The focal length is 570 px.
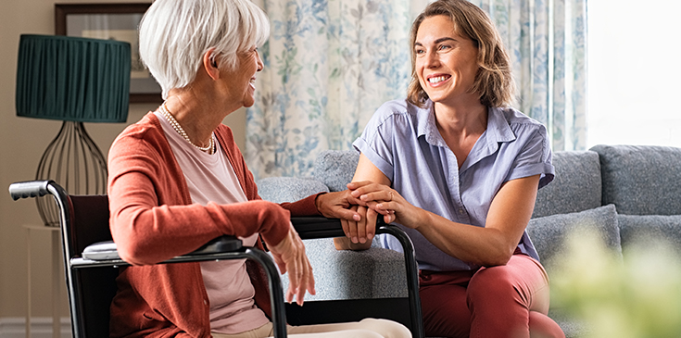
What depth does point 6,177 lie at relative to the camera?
2586 millimetres

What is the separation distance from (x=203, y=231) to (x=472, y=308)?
704 millimetres

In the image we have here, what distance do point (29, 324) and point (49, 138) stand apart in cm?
82

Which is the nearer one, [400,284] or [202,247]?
[202,247]

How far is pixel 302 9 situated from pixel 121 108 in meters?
1.00

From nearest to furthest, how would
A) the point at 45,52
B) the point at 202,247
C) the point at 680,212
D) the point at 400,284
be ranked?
the point at 202,247 → the point at 400,284 → the point at 45,52 → the point at 680,212

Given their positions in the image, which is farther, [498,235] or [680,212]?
[680,212]

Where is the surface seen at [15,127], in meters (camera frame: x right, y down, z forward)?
(-1.46, -0.19, 2.57)

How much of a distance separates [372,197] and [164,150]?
0.48 meters

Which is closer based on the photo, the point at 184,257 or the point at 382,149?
the point at 184,257

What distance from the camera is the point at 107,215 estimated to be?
3.73 feet

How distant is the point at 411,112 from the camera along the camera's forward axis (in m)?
1.63

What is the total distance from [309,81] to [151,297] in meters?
1.80

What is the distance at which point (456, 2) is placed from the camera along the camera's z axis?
1.57m

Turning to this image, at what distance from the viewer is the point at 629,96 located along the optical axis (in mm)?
2924

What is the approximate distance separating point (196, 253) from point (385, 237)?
0.83m

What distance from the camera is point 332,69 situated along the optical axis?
2.74m

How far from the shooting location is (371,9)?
8.88ft

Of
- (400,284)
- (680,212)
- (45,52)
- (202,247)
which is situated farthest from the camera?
(680,212)

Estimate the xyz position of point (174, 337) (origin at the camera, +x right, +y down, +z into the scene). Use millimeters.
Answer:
(-287, 292, 992)

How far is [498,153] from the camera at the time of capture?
1513 millimetres

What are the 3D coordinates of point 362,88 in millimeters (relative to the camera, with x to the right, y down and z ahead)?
(106, -383, 2727)

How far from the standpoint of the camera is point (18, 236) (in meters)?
2.61
